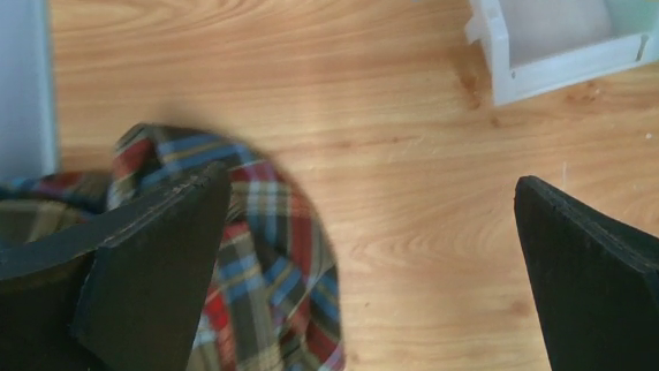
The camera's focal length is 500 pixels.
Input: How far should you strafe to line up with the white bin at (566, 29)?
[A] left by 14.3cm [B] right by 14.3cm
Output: B
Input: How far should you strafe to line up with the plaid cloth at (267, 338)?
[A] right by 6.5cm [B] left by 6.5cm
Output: B
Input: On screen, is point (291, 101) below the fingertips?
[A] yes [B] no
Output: B
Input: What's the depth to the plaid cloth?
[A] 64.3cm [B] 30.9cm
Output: B
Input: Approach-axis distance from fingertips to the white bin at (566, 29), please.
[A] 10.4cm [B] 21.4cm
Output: B
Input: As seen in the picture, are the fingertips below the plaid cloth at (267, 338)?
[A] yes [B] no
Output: B
